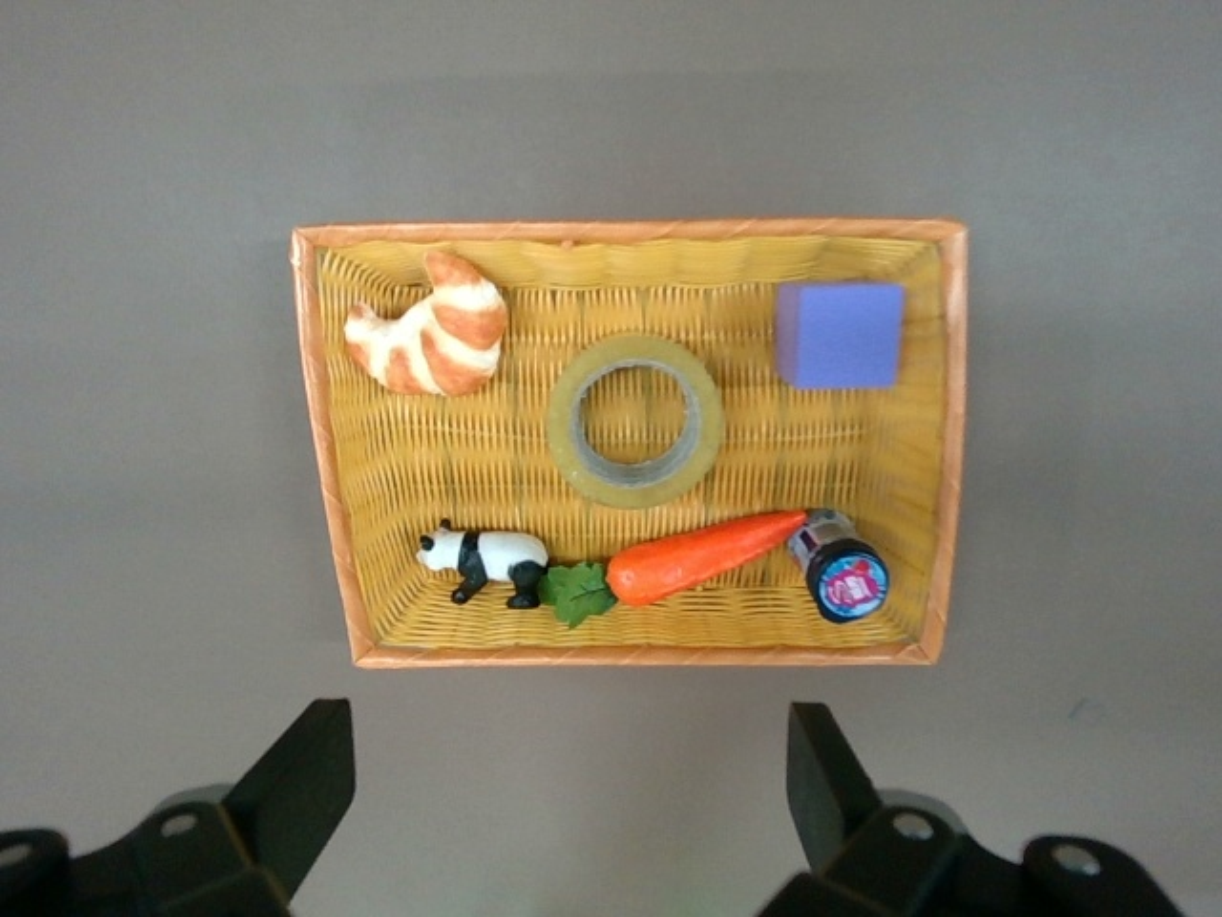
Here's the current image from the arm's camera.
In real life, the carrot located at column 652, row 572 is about 0.14 meters long.
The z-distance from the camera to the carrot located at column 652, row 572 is 0.51 meters.
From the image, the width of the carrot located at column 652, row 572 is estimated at 0.03 meters.
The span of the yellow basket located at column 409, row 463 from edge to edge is 0.28 meters.
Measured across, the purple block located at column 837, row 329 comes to 0.07 meters.
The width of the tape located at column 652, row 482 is 0.11 meters.
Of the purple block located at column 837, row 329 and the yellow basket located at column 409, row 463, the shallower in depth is the purple block.
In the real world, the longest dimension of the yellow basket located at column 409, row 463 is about 0.40 meters.
